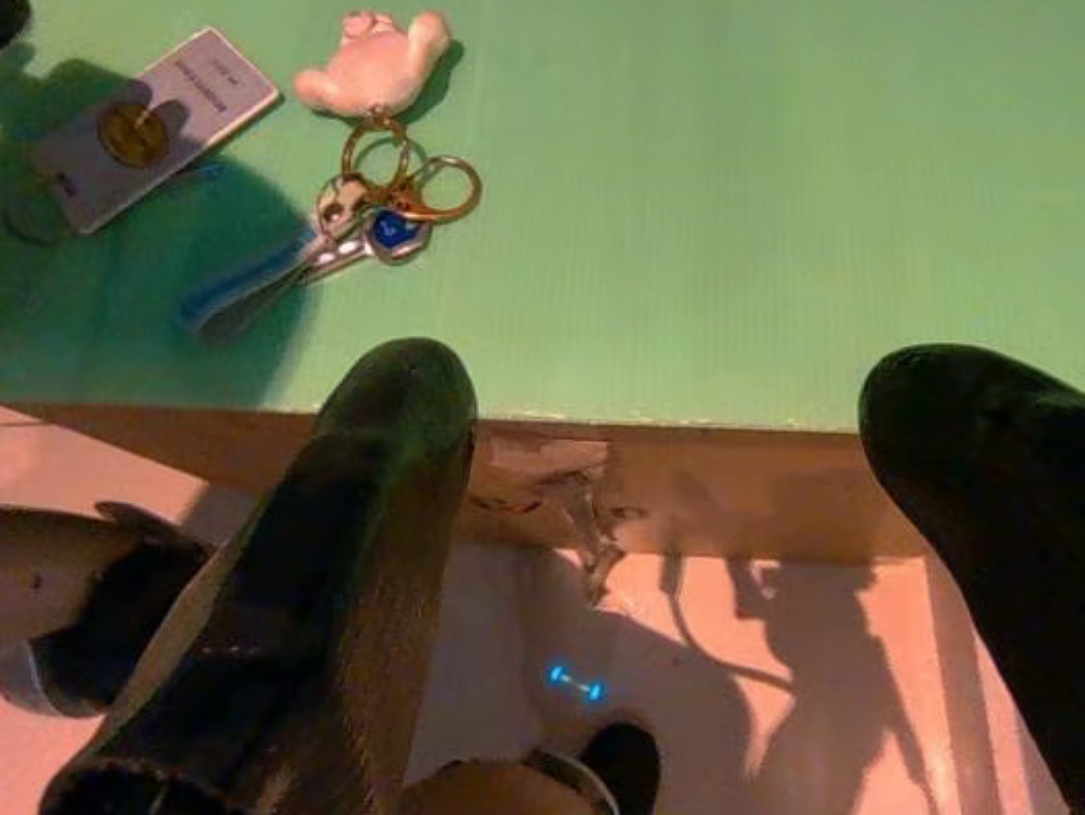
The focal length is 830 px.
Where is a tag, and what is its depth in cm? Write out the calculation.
Pixel: (203, 89)
Opposite edges: (54, 194), (248, 61)
Size in the image = √((248 - 54)² + (194 - 61)²) = 235 px
Physical size ≈ 7.8 cm
Distance = focal length · physical size / size in the image = 830 · 7.8 / 235 = 27.5 cm
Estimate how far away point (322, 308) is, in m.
0.259
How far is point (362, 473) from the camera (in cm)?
7.0
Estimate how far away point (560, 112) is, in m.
0.274
